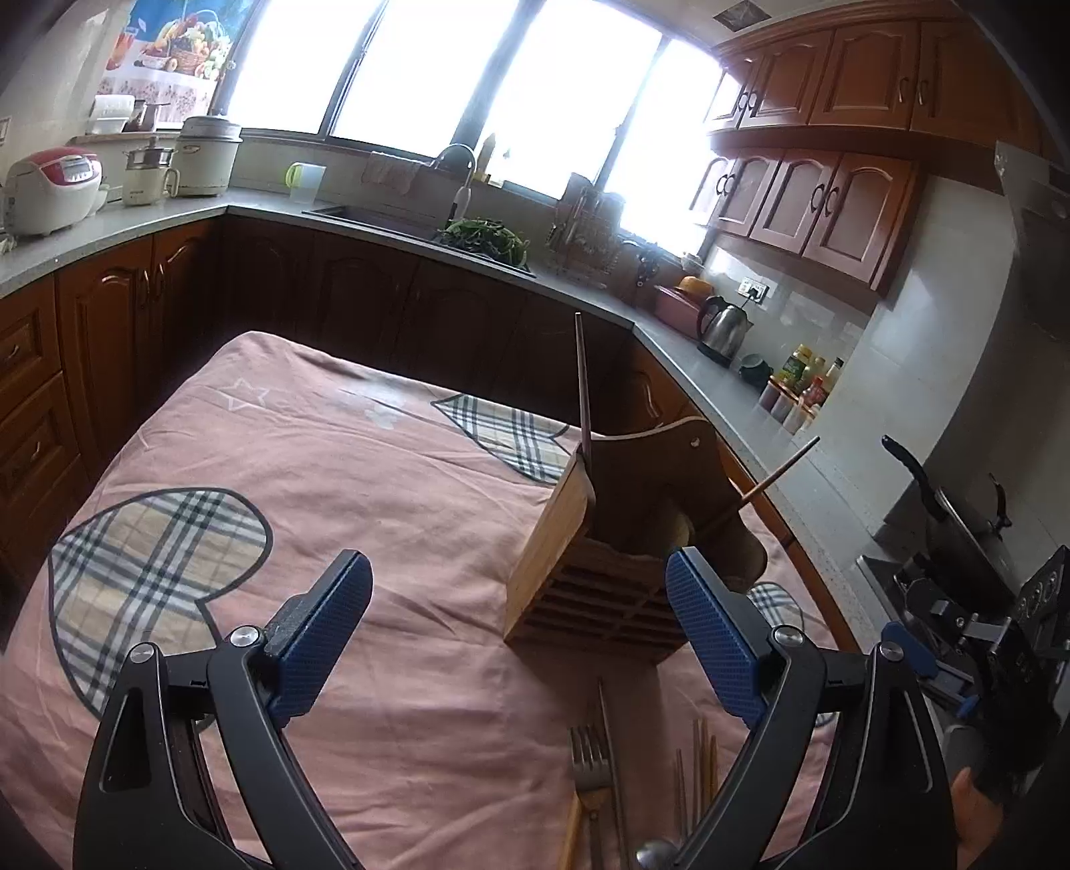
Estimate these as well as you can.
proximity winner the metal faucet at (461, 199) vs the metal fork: the metal fork
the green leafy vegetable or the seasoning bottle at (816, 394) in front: the seasoning bottle
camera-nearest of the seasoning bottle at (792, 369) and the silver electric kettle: the seasoning bottle
